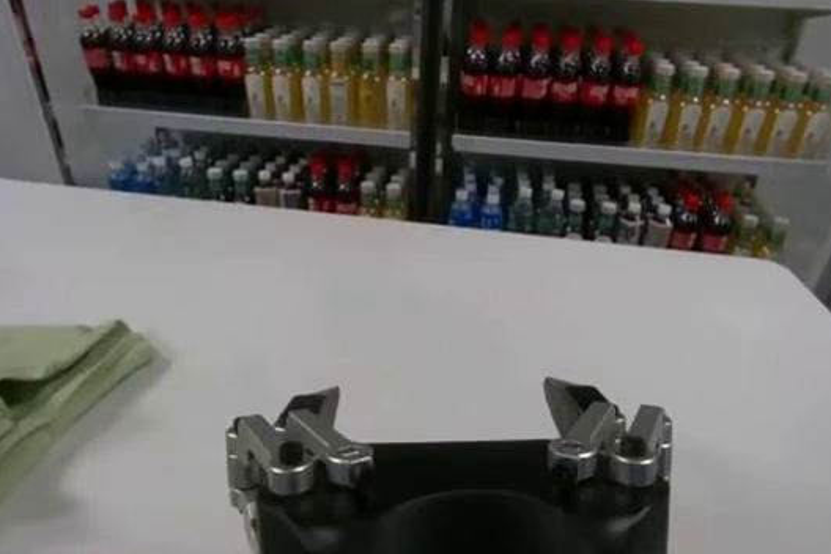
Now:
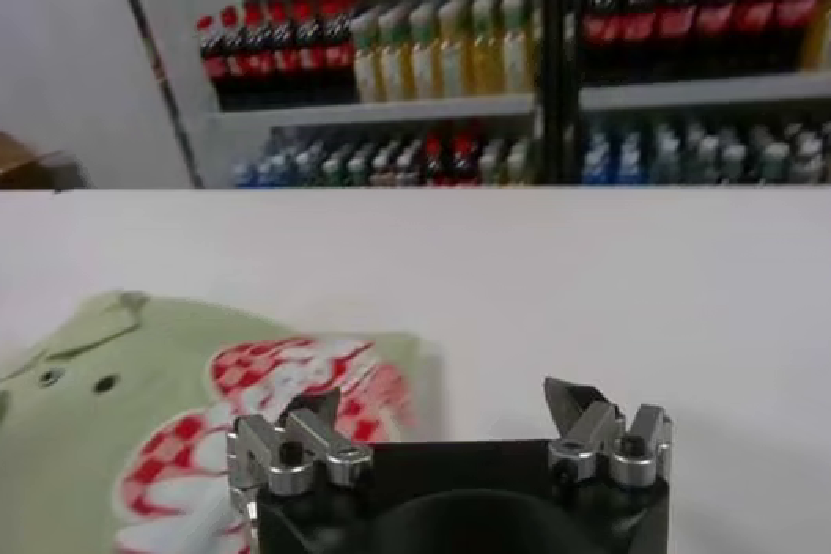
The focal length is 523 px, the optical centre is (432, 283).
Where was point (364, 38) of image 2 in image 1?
[257, 56]
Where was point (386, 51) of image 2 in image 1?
[278, 71]
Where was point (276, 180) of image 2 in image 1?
[155, 181]
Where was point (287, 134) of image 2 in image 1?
[172, 136]
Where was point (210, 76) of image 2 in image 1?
[89, 66]
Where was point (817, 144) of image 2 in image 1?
[640, 204]
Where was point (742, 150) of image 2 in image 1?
[583, 203]
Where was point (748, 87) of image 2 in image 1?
[588, 151]
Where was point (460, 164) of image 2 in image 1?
[342, 186]
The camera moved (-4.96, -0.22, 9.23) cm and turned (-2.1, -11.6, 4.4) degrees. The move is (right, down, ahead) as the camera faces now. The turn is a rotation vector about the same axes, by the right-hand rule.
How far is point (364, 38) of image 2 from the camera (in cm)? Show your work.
Match in image 1: (257, 56)
Lens distortion: small
Corrected for the turn = (257, 56) rotated by (2.1, 11.6, -4.4) degrees = (350, 54)
Shift in y = 54 - 38 = 16 px
Pixels from centre = 54 - 283 = -229 px
Depth = (focal length * move down - pixels from centre * move ahead) / shift = (523 * (-0.22) - (-229) * 9.23) / 16 = (-115.06 - (-2113.67)) / 16 = 1998.61 / 16 = 124.9 cm
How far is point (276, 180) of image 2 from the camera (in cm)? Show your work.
Match in image 1: (155, 181)
Lens distortion: small
Corrected for the turn = (155, 181) rotated by (2.1, 11.6, -4.4) degrees = (271, 186)
Shift in y = 186 - 180 = 6 px, too small to triangulate
Depth ~ 147.0 cm
